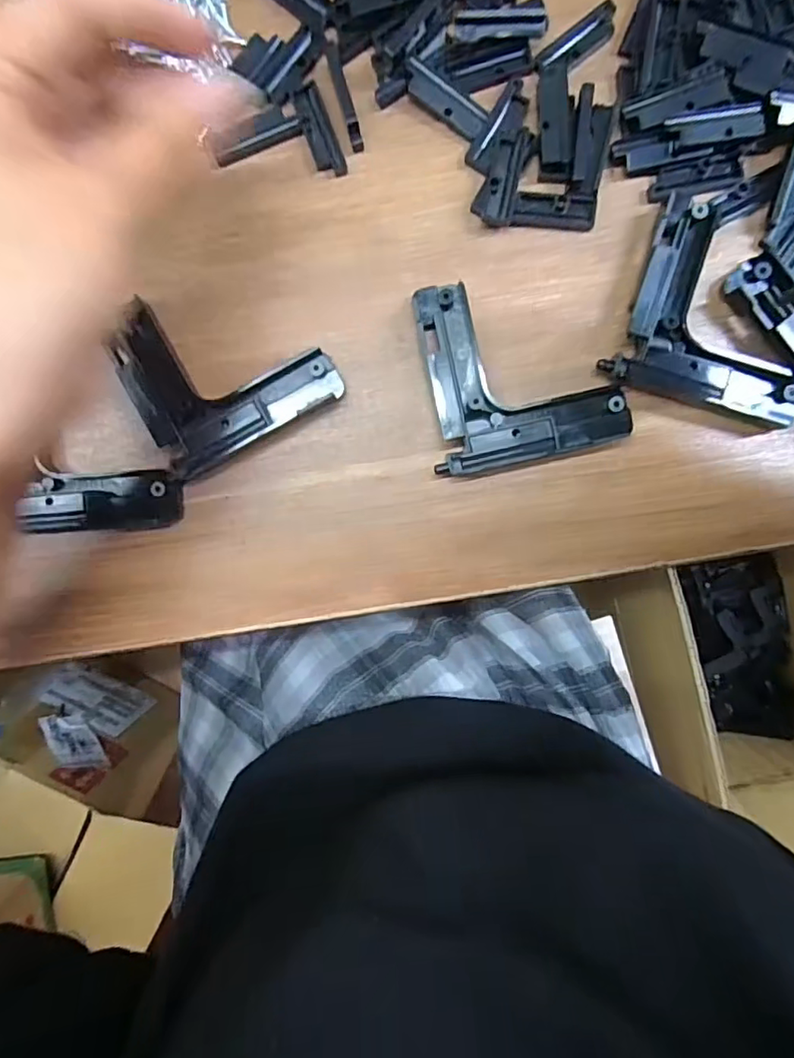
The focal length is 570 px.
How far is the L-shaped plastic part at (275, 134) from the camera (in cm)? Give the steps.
Opposite edges: (218, 159), (345, 159)
Real span ~ 5.1 cm
Span in the image = 345 - 218 = 127 px
Depth = focal length * real span / span in the image = 570 * 5.1 / 127 = 22.9 cm
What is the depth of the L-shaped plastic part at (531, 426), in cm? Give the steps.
Opposite edges: (431, 394), (624, 394)
Real span ~ 7.6 cm
Span in the image = 624 - 431 = 193 px
Depth = focal length * real span / span in the image = 570 * 7.6 / 193 = 22.4 cm
